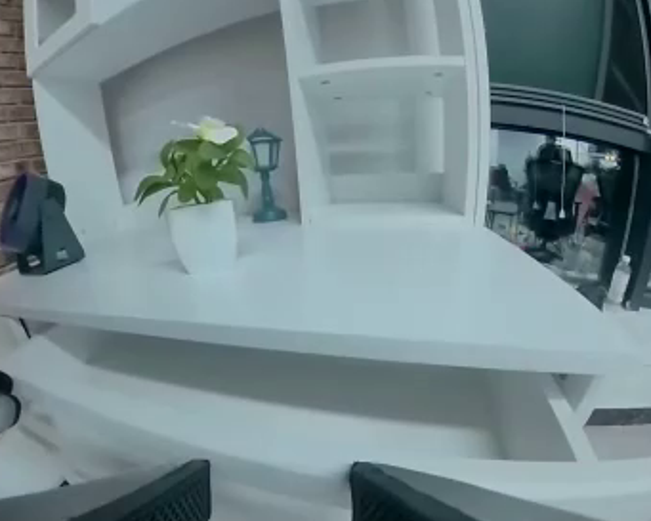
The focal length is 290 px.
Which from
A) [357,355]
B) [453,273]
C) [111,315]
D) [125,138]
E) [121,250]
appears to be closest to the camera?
[357,355]

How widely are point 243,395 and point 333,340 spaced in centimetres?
17.4

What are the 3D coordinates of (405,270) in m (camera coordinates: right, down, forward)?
(0.071, 0.007, 0.257)

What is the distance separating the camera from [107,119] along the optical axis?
2.691 ft

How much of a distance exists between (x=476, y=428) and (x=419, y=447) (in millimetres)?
62

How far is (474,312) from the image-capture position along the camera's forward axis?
7.03 inches

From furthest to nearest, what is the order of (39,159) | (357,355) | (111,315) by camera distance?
(39,159)
(111,315)
(357,355)

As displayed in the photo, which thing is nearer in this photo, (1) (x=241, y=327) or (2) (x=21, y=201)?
(1) (x=241, y=327)

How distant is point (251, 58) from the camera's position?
72.3 centimetres

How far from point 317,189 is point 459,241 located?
30.8 centimetres

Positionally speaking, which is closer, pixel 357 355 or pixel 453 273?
pixel 357 355

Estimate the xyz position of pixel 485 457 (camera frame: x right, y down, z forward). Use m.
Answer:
(0.141, 0.155, 0.196)

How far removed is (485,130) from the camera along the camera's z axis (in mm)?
417

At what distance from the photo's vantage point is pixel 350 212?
0.556 m

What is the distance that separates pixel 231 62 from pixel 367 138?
0.427m

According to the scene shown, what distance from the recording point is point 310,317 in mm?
175

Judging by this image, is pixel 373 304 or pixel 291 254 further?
pixel 291 254

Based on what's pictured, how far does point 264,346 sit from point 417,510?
12.9cm

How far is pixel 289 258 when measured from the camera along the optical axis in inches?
12.15

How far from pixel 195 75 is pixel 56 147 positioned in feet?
1.467

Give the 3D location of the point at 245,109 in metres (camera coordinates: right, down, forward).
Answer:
(-0.207, -0.424, 0.766)

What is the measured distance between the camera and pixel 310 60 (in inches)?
19.59

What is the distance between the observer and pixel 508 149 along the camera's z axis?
1030 millimetres
